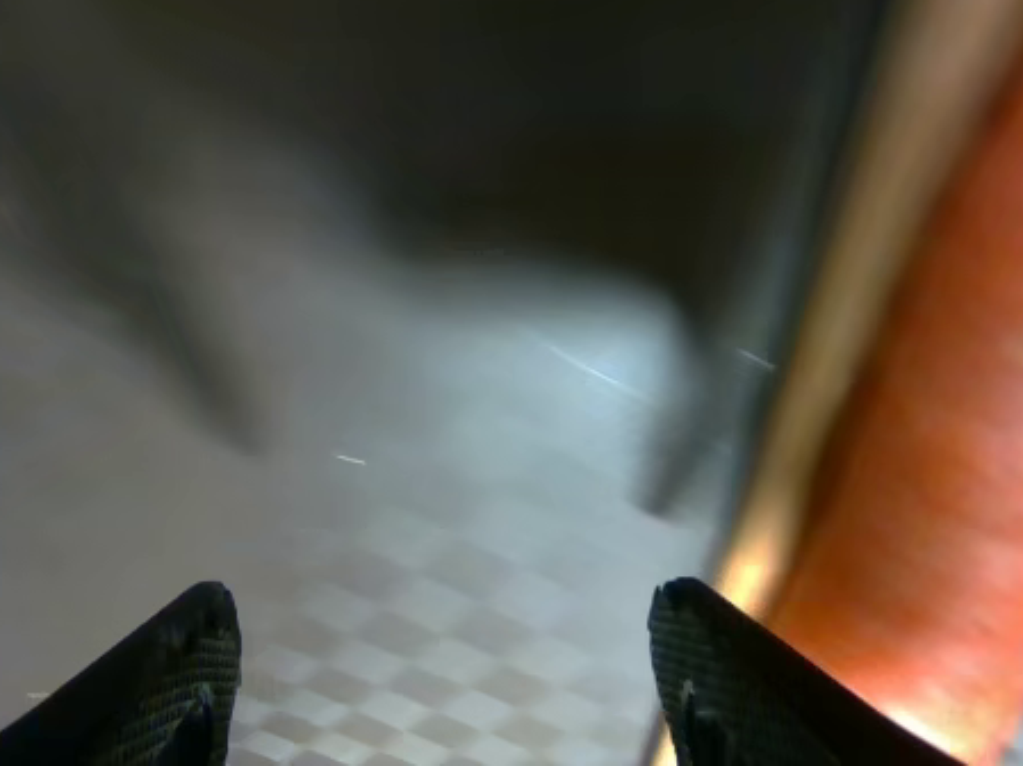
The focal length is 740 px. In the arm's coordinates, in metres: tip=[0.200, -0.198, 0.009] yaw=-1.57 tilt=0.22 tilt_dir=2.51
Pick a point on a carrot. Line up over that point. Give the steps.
Carrot: at (1010, 393)
Going straight down, the gripper lands at: (455, 514)
Offset right in the image ~ 0.061 m
Offset up in the image ~ 0.034 m
Image right, in the arm's axes = (cos(yaw), sin(yaw)) = (cos(-1.57), sin(-1.57)) = (0.001, -1.000)
Image up, in the arm's axes = (-sin(yaw), cos(yaw)) = (1.000, 0.001)
Move = offset right * image right + offset up * image up = 0.061 * (0.001, -1.000) + 0.034 * (1.000, 0.001) = (0.034, -0.061) m
New position = tip + move = (0.200, -0.198) + (0.034, -0.061) = (0.234, -0.259) m
Length of the move = sqrt(0.034**2 + (-0.061)**2) = 0.070 m
Lined up already (within 0.02 m)? 0.070 >= 0.02, so no
